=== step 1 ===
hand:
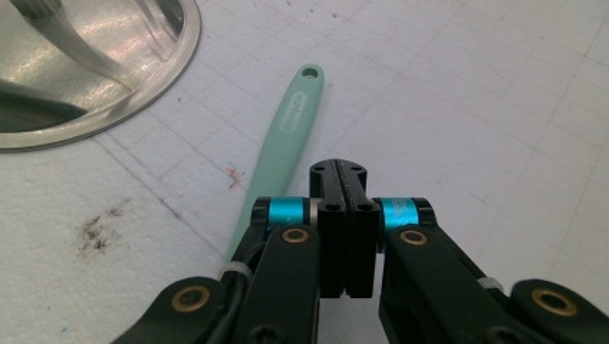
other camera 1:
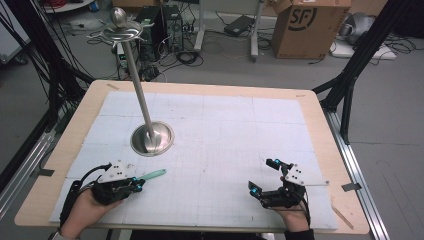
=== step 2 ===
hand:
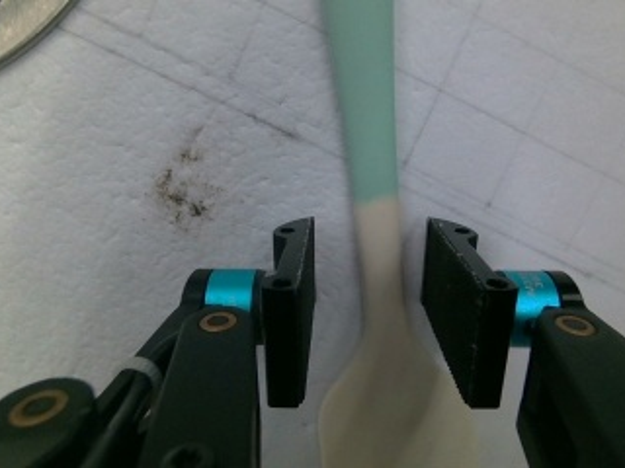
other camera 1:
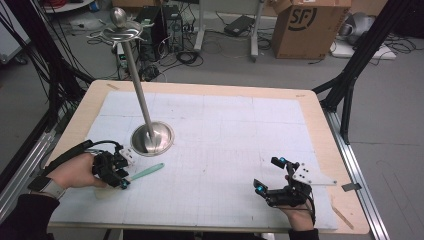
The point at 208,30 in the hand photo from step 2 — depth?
About 4.0 inches.
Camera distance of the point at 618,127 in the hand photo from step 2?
About 4.0 inches.
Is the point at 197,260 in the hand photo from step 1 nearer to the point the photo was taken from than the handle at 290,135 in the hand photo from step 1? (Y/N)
Y.
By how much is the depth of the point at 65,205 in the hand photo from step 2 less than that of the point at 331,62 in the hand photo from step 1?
2.3 inches.
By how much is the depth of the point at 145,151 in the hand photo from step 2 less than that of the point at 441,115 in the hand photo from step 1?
1.8 inches.
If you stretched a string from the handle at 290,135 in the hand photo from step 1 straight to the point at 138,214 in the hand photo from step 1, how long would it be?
About 2.8 inches.
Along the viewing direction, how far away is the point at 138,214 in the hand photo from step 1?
About 4.9 inches.
